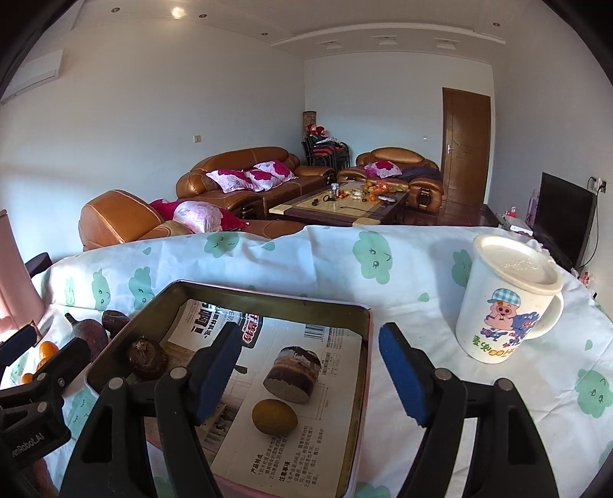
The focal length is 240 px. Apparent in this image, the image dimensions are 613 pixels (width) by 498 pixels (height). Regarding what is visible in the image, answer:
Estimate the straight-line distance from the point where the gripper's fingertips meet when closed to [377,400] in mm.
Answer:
86

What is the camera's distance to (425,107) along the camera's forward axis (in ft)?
9.913

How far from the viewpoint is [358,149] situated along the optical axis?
153.69 inches

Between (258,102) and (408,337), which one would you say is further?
(258,102)

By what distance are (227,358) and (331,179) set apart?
3615mm

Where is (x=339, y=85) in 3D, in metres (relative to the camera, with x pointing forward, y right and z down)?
(3.438, 0.571, -3.343)

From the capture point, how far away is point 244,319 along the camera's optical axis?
221mm

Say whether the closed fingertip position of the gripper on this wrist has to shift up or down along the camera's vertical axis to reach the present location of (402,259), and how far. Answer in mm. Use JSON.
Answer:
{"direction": "up", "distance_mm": 41}

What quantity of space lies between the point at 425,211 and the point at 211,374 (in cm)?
334.2

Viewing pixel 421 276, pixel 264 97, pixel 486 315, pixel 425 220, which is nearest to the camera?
pixel 486 315

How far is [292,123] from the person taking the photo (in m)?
3.760

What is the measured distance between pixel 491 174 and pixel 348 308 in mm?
4520

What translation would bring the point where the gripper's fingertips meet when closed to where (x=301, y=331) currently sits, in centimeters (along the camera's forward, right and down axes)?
(8.0, -0.8, 2.5)

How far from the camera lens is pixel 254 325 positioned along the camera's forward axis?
0.714 ft

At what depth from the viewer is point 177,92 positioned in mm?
1813

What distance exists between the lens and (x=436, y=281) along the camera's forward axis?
9.38 inches

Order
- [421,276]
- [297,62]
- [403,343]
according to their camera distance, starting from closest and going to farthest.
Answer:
[403,343] < [421,276] < [297,62]

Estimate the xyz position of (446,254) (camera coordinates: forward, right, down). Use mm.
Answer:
(249, 165, -11)

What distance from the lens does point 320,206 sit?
1.668m

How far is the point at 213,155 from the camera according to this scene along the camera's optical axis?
259.0cm

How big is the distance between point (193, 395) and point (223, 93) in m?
3.438

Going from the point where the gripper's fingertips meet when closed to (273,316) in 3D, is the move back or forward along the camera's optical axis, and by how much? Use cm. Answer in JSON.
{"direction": "forward", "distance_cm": 8.4}

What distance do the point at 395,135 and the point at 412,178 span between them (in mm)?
1156

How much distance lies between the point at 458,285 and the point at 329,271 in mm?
153

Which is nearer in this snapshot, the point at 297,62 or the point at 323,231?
the point at 323,231

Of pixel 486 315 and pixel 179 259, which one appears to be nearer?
pixel 486 315

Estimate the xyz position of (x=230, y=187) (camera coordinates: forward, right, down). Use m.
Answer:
(2.149, -0.772, -0.752)
